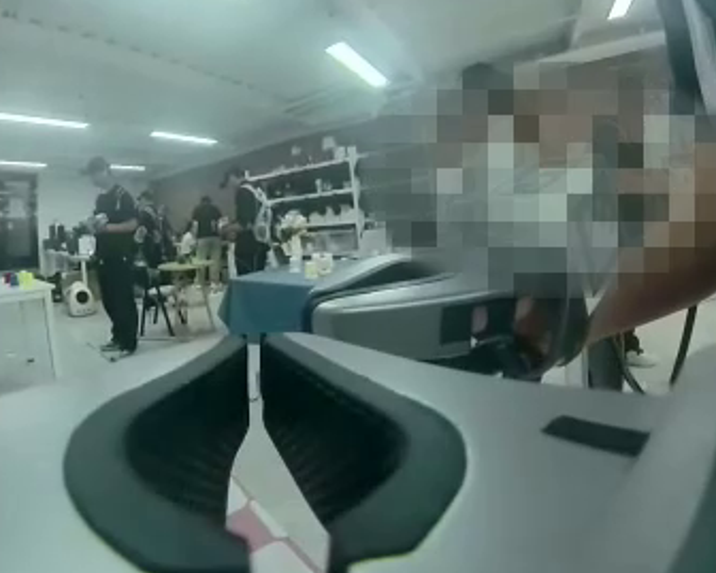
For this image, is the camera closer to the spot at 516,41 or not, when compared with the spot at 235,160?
yes

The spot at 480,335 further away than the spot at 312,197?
no

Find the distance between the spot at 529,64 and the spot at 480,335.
15.3 ft

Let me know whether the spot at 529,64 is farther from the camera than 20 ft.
no

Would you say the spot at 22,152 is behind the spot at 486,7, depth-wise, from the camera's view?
yes

